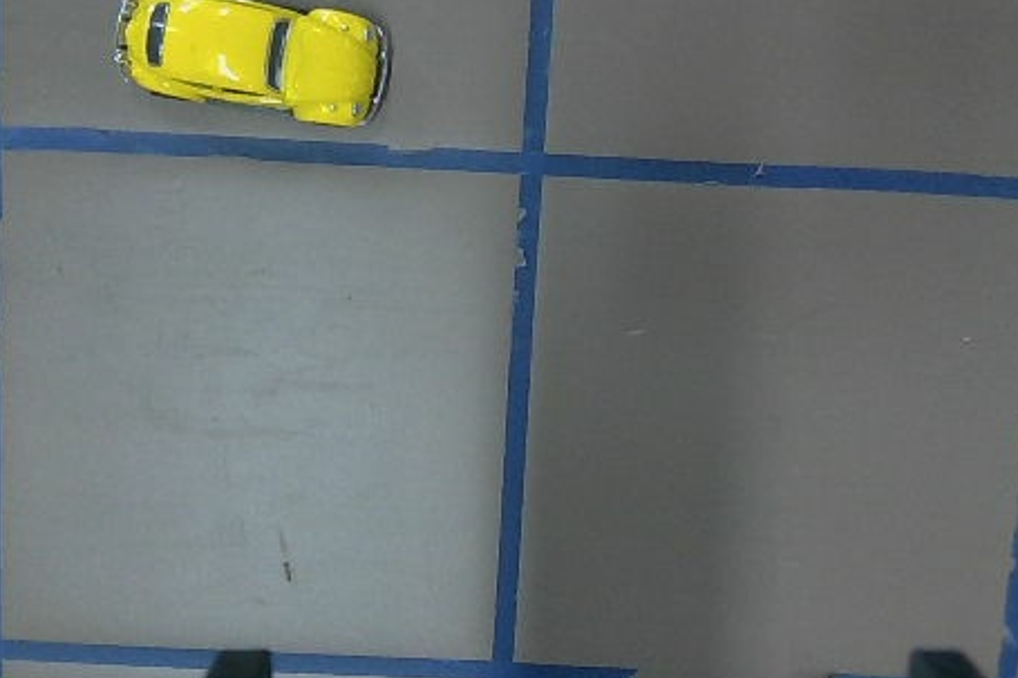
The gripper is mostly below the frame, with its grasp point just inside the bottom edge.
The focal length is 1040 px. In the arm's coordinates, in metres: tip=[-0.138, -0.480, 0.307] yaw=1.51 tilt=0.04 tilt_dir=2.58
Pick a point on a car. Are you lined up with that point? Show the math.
Car: pixel (193, 43)
Going straight down, the gripper lands at: (519, 377)
Offset right in the picture: about -0.130 m
Offset up in the picture: about 0.145 m
Picture right, in the arm's axes = (cos(yaw), sin(yaw)) = (cos(1.51), sin(1.51)) = (0.061, 0.998)
Picture up, in the arm's axes = (-sin(yaw), cos(yaw)) = (-0.998, 0.061)
Move = offset right * picture right + offset up * picture up = -0.130 * (0.061, 0.998) + 0.145 * (-0.998, 0.061) = (-0.153, -0.121) m
Goal = tip + move = (-0.138, -0.480) + (-0.153, -0.121) = (-0.291, -0.601) m
Distance to move = sqrt((-0.153)^2 + (-0.121)^2) = 0.195 m
Lined up (within 0.02 m)? 0.195 >= 0.02, so no
